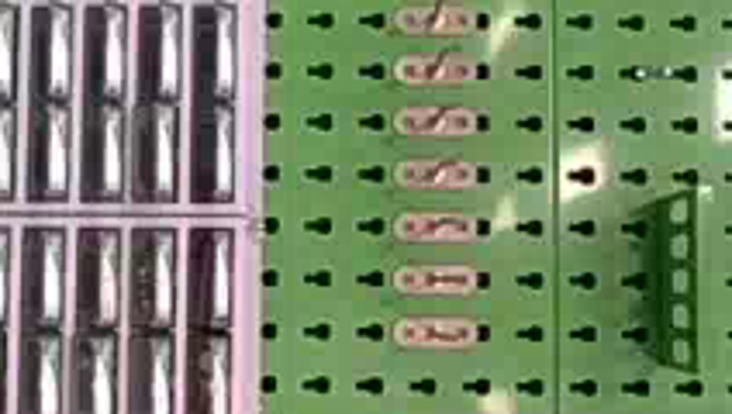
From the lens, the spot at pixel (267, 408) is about 68 cm away.
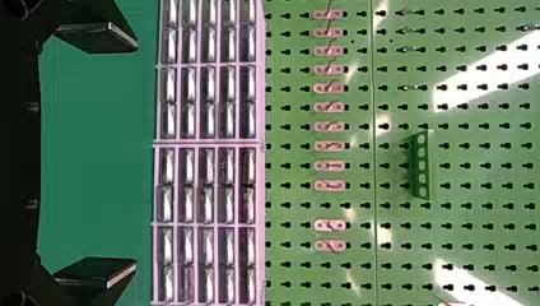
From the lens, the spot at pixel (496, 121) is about 68 cm away.
